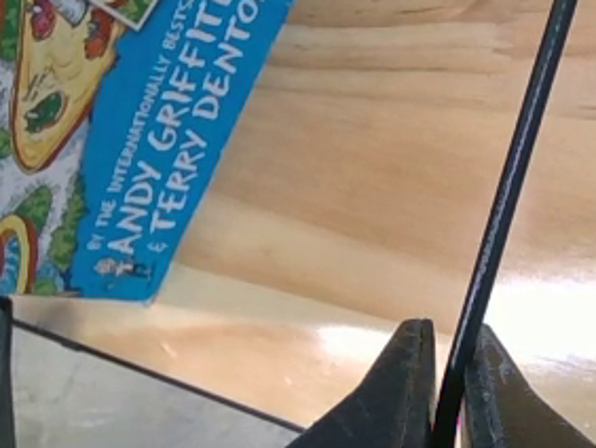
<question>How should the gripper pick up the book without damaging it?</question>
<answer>Grip it gently by an edge, without bending the cover.</answer>
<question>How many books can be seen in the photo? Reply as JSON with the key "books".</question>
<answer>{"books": 1}</answer>
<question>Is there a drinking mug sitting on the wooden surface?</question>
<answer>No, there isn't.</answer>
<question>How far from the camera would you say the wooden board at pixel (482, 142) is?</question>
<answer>Approximately 21.5 cm</answer>
